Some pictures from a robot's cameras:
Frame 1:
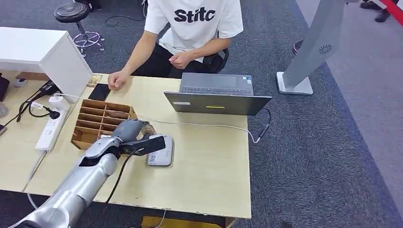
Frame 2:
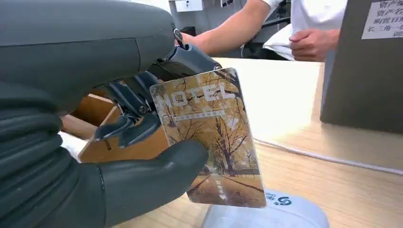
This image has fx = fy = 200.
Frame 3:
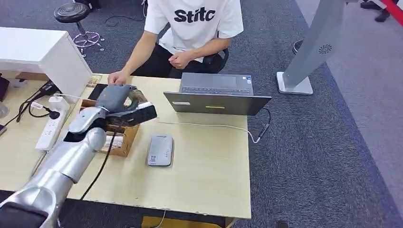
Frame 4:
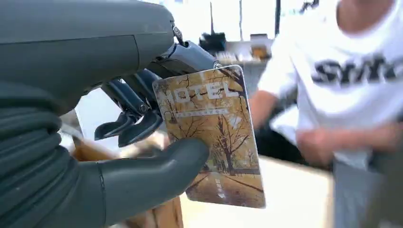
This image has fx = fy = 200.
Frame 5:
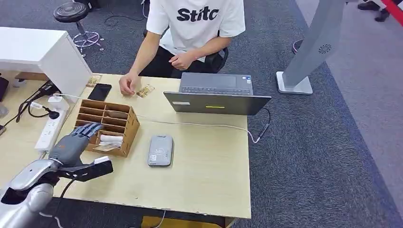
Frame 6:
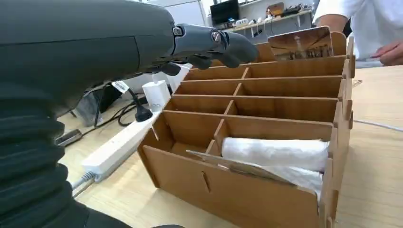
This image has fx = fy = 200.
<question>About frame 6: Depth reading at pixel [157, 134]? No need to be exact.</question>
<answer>Estimated at 272 mm.</answer>
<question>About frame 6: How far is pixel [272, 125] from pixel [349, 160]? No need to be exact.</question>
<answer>Roughly 127 mm.</answer>
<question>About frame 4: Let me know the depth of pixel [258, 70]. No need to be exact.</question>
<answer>2587 mm from the camera.</answer>
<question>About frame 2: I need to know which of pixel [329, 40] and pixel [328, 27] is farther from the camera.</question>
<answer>I'd go with pixel [328, 27].</answer>
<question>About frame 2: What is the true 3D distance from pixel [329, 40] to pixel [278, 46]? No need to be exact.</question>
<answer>About 315 mm.</answer>
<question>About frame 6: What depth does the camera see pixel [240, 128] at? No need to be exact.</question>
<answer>Depth: 208 mm.</answer>
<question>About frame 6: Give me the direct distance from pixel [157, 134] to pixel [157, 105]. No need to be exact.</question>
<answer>About 196 mm apart.</answer>
